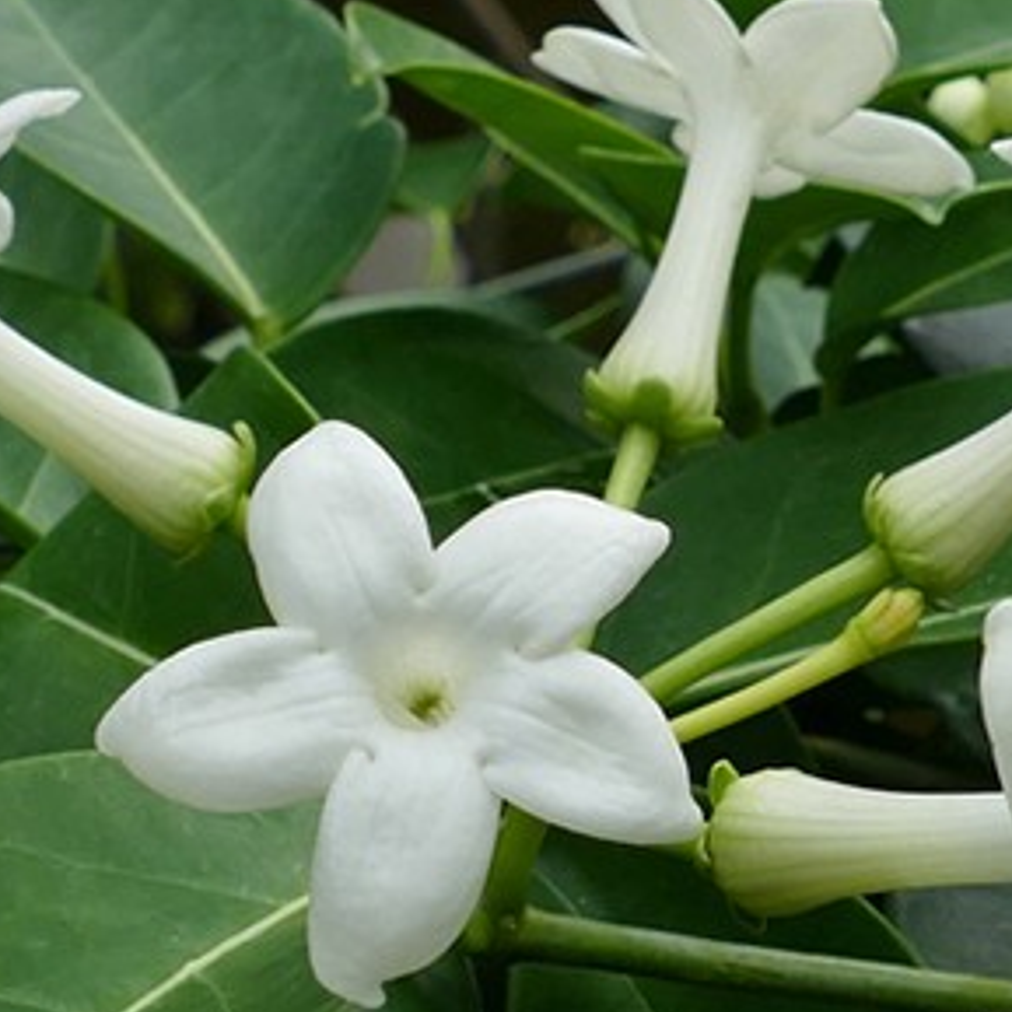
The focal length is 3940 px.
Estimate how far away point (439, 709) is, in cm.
27.0
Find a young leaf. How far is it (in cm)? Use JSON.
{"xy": [183, 134], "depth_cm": 40.2}
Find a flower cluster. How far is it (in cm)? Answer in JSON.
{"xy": [541, 565], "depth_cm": 26.8}
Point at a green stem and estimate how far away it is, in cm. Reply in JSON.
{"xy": [772, 621], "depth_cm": 29.9}
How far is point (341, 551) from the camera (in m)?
0.267
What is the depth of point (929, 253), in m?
0.363
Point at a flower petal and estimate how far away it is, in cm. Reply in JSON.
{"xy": [239, 723], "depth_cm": 26.1}
